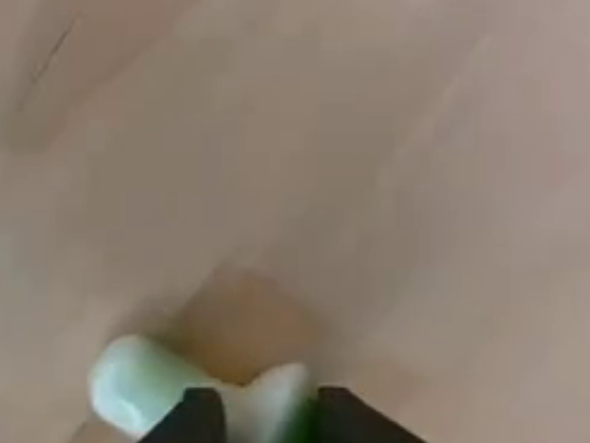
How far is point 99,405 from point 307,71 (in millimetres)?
57

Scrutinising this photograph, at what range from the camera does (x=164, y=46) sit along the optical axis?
99 mm

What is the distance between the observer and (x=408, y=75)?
0.369 ft

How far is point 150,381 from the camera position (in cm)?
11.0

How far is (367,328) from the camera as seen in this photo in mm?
134

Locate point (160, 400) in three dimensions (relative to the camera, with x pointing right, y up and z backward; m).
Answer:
(-0.019, -0.026, -0.109)

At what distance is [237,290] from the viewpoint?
121mm

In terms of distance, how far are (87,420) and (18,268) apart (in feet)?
0.11

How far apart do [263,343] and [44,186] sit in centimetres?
4.6

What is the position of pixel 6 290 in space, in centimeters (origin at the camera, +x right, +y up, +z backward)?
(-4.2, -1.0, -10.8)

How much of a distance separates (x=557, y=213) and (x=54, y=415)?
0.09m

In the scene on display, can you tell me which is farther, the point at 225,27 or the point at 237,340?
the point at 237,340

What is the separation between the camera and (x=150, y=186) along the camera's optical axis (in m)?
0.11

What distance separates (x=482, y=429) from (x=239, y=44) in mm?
95

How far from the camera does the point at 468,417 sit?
154 mm

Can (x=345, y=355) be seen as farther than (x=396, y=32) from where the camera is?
Yes

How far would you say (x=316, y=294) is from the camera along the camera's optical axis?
0.13 m

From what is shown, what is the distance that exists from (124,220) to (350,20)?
0.132 ft

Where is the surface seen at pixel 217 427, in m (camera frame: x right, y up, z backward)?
(-0.009, -0.024, -0.090)

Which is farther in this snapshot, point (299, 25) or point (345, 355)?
point (345, 355)

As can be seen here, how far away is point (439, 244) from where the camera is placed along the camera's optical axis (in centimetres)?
12.9
